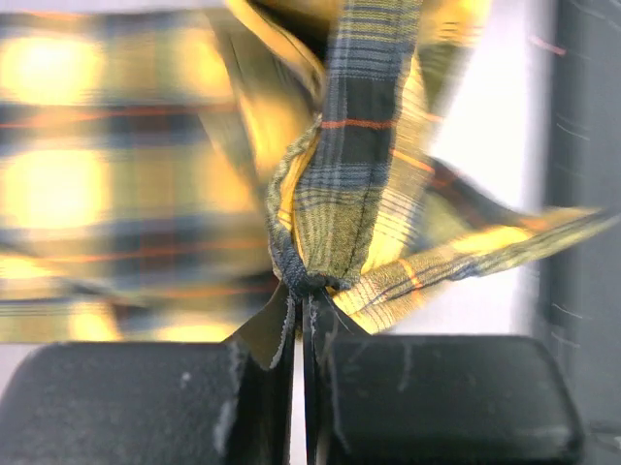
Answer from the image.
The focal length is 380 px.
Would you say the point at <410, 421> or the point at <540, 31> is farther from the camera?
the point at <540, 31>
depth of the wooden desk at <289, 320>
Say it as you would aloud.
not found
Point to the pinched cloth.
<335, 208>
